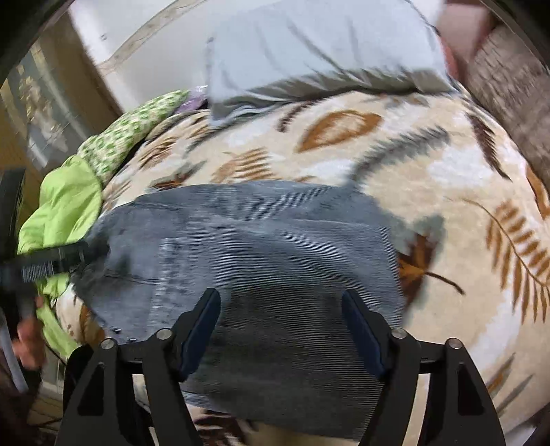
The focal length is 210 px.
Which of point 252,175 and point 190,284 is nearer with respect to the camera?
point 190,284

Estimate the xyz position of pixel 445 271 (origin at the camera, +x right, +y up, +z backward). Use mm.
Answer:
(141, -38, -130)

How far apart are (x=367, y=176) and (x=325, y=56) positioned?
324mm

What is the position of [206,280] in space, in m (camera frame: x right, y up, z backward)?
(-0.059, -0.049, -0.173)

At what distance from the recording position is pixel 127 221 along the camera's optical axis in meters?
0.240

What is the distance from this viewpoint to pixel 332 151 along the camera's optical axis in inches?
11.12

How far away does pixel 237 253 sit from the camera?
17.4cm

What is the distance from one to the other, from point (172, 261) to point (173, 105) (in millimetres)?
709

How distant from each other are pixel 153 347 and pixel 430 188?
26.7cm

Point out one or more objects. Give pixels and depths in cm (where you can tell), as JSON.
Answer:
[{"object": "grey pillow", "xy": [320, 50]}, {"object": "green-checked fabric", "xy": [134, 133], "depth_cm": 55.9}, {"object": "jeans", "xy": [262, 247], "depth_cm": 16.7}, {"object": "striped brown cushion", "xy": [510, 75]}]

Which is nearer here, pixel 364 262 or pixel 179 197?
pixel 364 262

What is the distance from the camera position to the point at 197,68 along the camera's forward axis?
733 mm

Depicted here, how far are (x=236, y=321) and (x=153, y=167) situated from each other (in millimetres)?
482

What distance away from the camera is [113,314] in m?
0.175

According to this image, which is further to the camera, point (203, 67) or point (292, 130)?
point (203, 67)

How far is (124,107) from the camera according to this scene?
2.776ft

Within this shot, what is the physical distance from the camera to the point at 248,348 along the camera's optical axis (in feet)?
0.422

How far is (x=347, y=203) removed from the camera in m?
0.180
